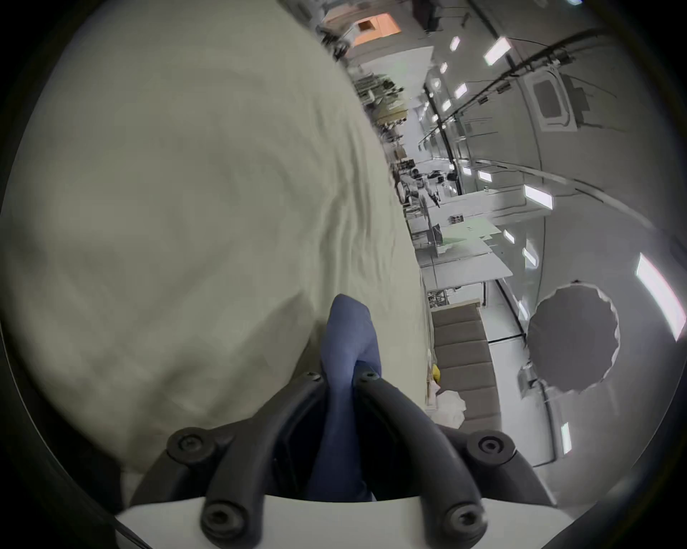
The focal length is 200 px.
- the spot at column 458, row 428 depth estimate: 608mm
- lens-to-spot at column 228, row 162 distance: 99mm
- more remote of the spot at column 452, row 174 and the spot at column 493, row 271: the spot at column 452, row 174
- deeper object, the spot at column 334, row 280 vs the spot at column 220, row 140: the spot at column 334, row 280
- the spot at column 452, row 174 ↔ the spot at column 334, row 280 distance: 4466mm
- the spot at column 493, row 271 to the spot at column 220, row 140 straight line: 3471mm
